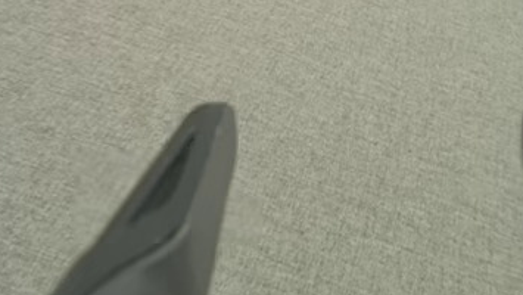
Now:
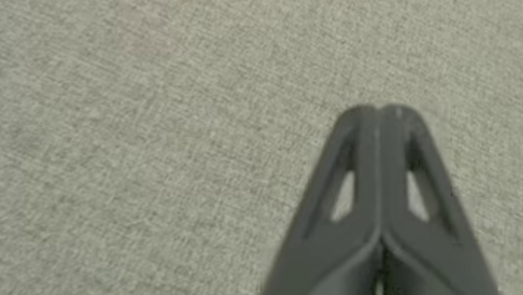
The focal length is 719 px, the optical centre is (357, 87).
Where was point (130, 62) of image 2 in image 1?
hidden
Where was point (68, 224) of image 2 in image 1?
out of view
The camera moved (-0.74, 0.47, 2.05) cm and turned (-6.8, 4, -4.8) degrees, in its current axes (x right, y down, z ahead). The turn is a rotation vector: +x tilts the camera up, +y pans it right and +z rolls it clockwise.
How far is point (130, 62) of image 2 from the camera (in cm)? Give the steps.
Match in image 1: hidden, so can't triangulate
Depth by eye ≈ 21.0 cm
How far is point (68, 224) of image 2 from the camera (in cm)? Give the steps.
Match in image 1: out of view, so can't triangulate
Depth by eye ≈ 17.2 cm
